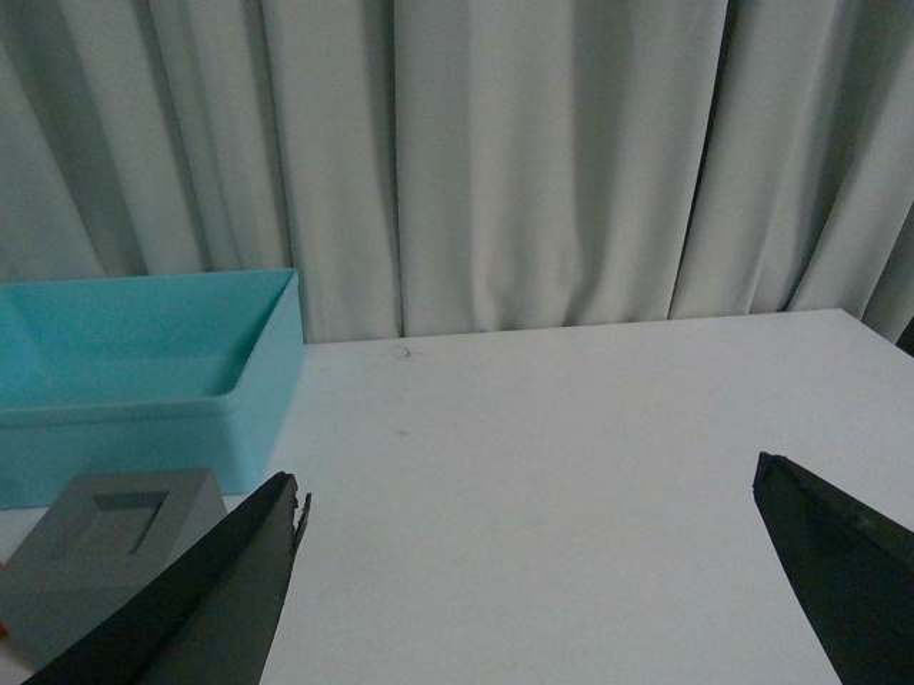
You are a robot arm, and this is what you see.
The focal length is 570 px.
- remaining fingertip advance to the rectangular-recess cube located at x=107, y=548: 5.9 in
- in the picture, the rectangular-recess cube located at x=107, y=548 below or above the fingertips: below
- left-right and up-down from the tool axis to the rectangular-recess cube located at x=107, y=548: left by 8.4 in, down by 7.7 in
